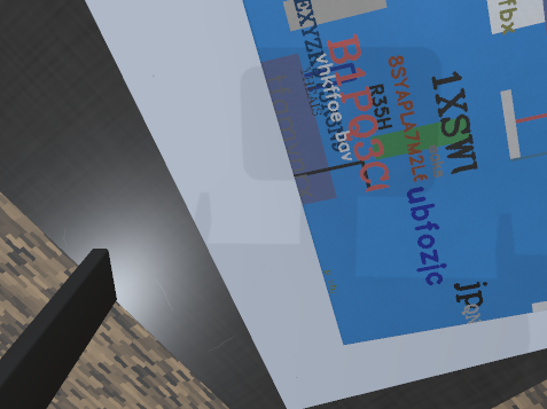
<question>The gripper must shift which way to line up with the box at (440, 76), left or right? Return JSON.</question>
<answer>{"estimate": "right"}</answer>
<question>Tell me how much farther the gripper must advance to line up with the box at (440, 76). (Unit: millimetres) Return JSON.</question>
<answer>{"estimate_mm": 54}</answer>
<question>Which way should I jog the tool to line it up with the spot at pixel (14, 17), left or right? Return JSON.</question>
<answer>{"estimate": "left"}</answer>
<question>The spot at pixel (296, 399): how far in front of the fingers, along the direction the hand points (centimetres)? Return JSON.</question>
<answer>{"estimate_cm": 11.4}</answer>
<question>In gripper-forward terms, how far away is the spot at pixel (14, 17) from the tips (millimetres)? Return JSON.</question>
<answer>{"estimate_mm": 120}</answer>
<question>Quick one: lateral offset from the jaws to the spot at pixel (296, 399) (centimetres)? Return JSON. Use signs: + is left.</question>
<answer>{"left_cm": 2.2}</answer>
